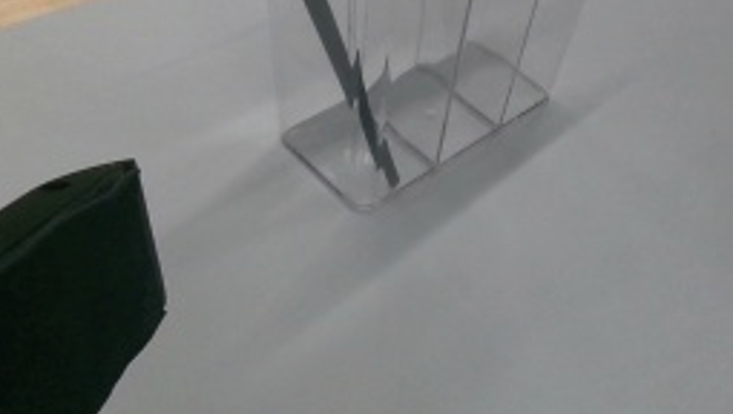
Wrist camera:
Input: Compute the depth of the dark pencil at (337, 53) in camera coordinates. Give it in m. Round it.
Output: about 0.21m
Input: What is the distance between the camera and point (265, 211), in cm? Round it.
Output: about 26cm
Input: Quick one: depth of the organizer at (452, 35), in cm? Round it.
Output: about 22cm
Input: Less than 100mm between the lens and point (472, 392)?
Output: no
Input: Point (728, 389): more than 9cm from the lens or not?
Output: yes
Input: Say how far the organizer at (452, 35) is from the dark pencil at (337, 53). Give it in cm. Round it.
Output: about 4cm
